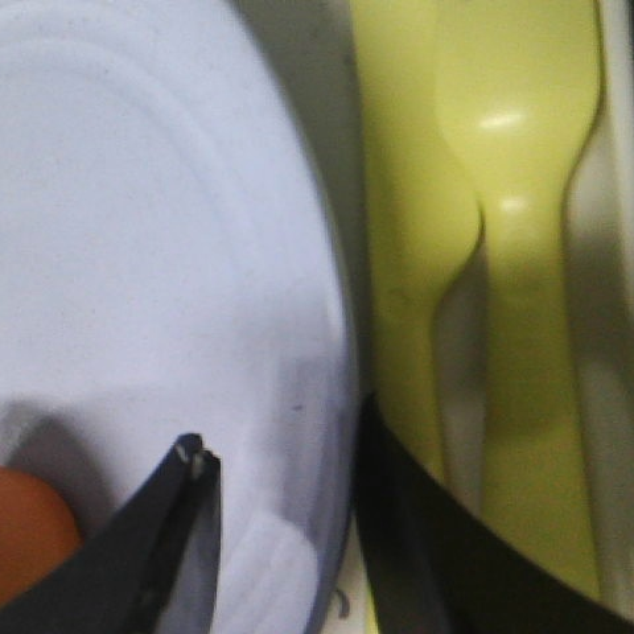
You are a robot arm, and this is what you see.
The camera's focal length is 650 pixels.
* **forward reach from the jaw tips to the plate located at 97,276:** 0.059m
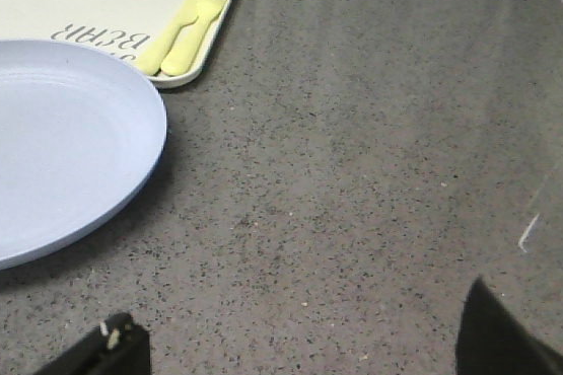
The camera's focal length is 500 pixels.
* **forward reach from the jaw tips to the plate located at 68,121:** 0.281m
